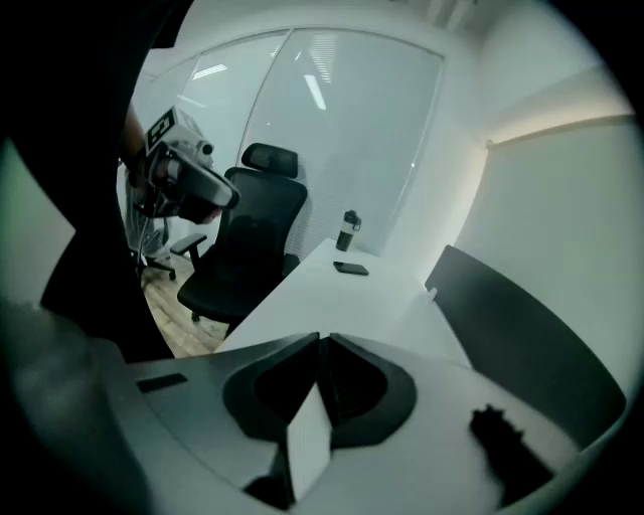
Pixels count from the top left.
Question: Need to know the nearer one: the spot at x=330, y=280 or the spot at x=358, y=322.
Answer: spot at x=358, y=322

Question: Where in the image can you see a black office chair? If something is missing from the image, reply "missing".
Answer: x=246, y=241

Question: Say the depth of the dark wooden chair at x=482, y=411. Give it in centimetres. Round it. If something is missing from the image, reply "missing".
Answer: missing

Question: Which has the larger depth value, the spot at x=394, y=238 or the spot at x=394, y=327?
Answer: spot at x=394, y=238

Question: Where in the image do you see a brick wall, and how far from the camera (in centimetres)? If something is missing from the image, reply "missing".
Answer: missing

